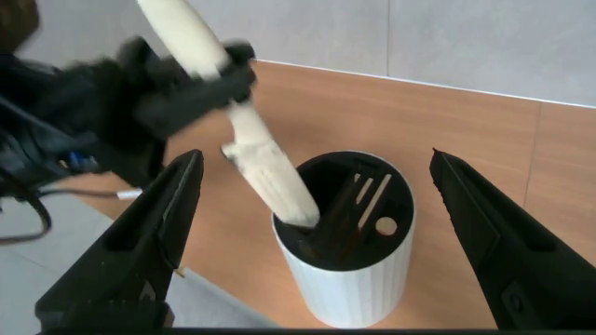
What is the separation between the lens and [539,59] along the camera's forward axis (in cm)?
54.1

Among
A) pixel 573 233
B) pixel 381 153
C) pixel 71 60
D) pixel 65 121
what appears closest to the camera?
pixel 65 121

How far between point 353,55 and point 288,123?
8.94 inches

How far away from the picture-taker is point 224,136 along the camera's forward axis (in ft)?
2.514

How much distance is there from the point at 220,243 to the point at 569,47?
2.260 feet

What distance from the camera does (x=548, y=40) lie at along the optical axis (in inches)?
20.25

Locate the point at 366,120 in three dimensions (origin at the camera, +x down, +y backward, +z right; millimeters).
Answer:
(-109, -705, 158)

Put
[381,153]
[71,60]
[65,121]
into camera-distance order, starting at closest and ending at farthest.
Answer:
[65,121] < [381,153] < [71,60]

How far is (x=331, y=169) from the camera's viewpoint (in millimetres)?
349

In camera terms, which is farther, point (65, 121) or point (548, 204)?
point (548, 204)

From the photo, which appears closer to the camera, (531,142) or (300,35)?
(531,142)

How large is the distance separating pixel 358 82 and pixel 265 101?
24.7cm

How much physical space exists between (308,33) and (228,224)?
0.499m

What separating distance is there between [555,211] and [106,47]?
1138 millimetres

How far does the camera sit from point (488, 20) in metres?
0.536

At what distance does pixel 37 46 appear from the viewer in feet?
2.524

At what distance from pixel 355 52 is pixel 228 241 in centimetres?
51.5

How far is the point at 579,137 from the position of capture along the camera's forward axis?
551mm

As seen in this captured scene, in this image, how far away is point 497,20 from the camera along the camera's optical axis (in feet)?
1.736

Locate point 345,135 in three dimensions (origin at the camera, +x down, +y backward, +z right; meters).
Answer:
(-0.073, -0.686, 0.106)

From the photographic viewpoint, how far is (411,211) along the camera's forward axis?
0.299 m

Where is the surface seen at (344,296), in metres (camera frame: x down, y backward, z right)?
(0.133, -0.315, 0.048)

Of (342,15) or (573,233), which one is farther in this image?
(342,15)
